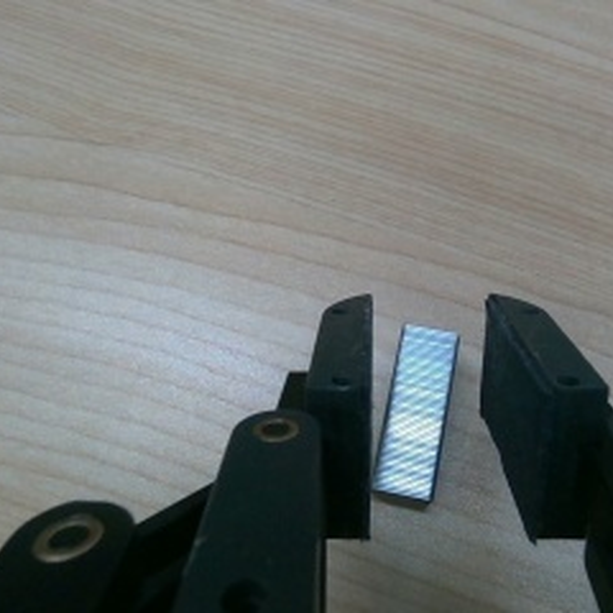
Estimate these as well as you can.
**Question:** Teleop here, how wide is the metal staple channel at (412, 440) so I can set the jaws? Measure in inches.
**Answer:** 0.5 inches

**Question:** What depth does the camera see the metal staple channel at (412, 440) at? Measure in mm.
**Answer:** 112 millimetres

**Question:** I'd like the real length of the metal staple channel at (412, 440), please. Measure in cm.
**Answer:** 3.5 centimetres

